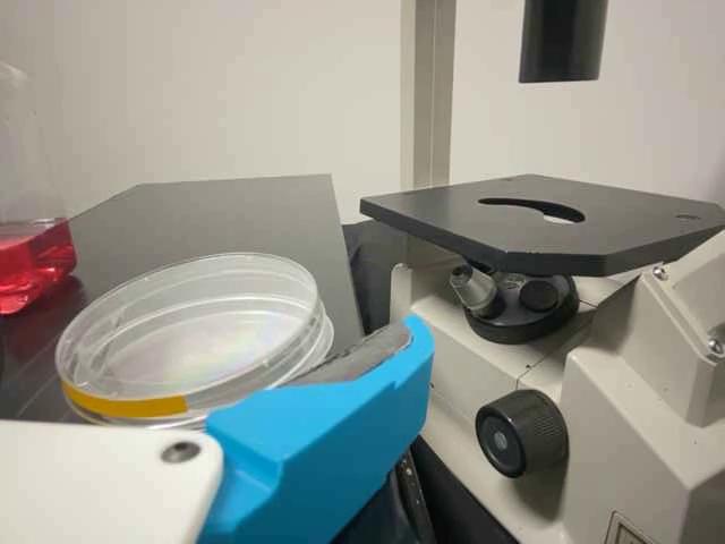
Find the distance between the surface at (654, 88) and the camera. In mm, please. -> 943 mm
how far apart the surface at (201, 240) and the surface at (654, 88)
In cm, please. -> 93.5 cm
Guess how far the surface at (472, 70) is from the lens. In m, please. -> 1.005 m
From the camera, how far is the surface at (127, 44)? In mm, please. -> 956 mm
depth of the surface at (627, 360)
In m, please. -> 0.262 m
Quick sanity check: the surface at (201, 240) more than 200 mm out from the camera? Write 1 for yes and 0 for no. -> 1
